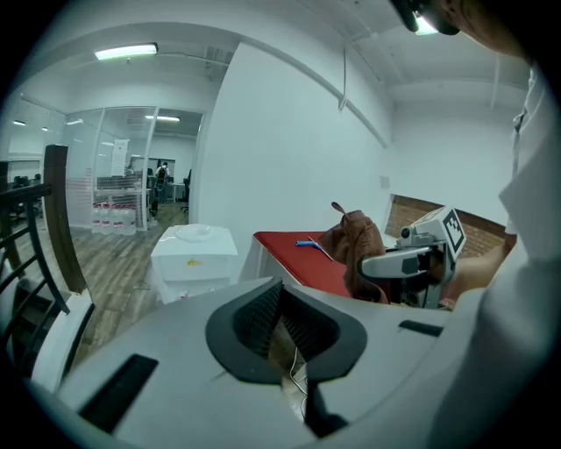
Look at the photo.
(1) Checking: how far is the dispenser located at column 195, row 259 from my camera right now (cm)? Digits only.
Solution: 38.3
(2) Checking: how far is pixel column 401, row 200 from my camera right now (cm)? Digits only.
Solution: 167.2
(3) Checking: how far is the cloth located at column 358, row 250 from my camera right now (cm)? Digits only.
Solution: 16.1
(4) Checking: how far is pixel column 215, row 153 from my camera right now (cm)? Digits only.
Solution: 67.8
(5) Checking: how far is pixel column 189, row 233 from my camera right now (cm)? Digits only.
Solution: 47.1
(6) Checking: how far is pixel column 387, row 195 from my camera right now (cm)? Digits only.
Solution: 180.0
